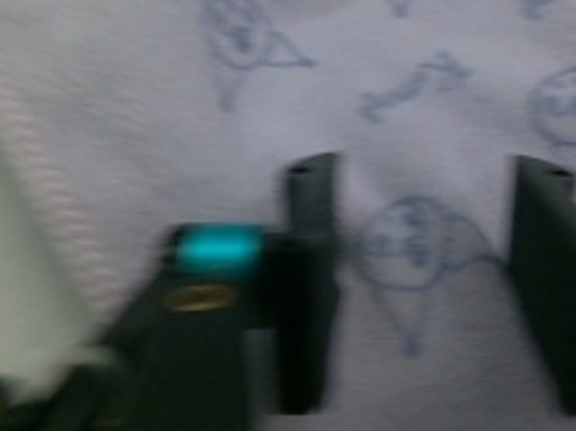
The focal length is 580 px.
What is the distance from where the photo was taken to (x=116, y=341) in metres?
0.067

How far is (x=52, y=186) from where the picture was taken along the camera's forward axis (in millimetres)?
93

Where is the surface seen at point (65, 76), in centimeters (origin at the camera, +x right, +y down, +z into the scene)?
(-3.6, -2.3, 9.9)

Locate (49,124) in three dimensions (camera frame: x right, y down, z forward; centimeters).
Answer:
(-3.7, -1.4, 9.6)

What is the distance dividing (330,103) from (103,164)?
0.139 ft

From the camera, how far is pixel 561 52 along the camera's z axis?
0.395 ft

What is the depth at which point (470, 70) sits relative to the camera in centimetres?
11.6

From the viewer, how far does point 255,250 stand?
0.250 ft

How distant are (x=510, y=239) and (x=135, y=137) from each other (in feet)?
0.207

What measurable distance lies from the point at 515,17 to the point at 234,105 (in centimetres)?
7.2

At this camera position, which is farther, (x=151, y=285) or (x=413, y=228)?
(x=413, y=228)

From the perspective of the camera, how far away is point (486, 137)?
106 millimetres

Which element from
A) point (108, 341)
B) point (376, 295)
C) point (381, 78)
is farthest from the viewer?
point (381, 78)

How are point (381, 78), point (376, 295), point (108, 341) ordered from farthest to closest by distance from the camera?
point (381, 78) → point (376, 295) → point (108, 341)

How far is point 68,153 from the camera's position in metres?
0.095

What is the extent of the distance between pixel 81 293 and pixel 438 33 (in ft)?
0.289

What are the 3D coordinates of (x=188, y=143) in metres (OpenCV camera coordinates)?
(-0.016, -0.012, 0.100)

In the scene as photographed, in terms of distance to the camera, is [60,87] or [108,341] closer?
[108,341]

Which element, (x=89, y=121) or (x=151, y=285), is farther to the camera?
(x=89, y=121)

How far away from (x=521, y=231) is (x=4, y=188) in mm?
98

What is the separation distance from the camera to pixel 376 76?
0.116 metres

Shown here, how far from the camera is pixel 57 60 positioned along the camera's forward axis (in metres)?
0.099
